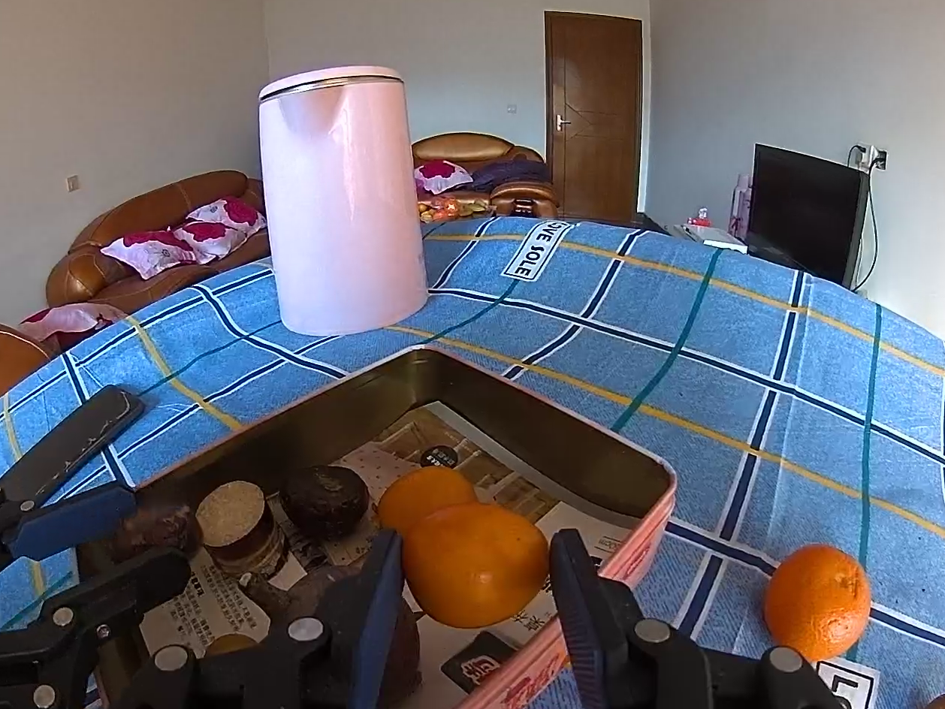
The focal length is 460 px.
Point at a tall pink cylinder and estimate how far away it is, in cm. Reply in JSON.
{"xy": [340, 198], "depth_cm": 30.4}
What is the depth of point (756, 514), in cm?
18.8
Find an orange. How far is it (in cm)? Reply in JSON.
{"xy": [474, 561], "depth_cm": 10.7}
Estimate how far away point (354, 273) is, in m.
0.337
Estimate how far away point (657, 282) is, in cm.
34.2
